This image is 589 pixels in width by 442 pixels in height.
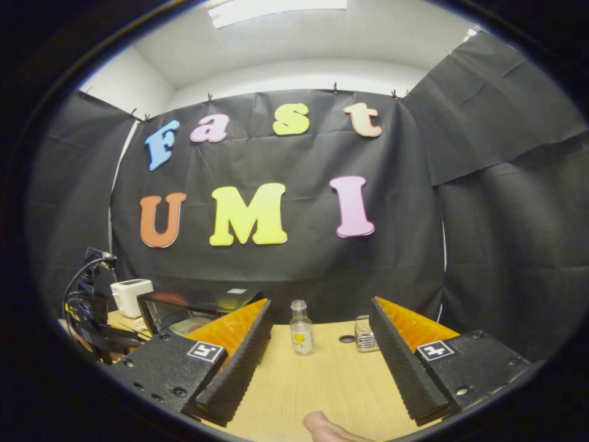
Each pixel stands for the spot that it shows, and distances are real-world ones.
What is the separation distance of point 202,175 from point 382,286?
3.404 feet

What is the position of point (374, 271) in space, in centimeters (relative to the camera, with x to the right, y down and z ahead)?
(33.5, 24.2, 76.2)

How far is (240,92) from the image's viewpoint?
1020 mm

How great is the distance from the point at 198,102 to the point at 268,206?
0.992 meters

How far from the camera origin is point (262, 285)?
79.1 centimetres

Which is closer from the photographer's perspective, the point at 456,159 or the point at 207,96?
the point at 456,159

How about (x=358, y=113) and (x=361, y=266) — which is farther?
(x=358, y=113)

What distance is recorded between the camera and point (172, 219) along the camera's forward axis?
847mm

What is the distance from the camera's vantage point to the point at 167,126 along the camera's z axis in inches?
36.13

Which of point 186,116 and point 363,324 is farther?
point 186,116

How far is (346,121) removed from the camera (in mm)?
894

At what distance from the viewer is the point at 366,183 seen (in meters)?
0.823

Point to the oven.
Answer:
(193, 304)

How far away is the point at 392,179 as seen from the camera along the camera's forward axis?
823mm

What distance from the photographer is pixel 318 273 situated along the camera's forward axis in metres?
0.784

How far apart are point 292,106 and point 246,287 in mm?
1076

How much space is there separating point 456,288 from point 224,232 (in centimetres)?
106.2

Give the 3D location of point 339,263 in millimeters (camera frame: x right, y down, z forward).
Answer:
(184, 198, 783)
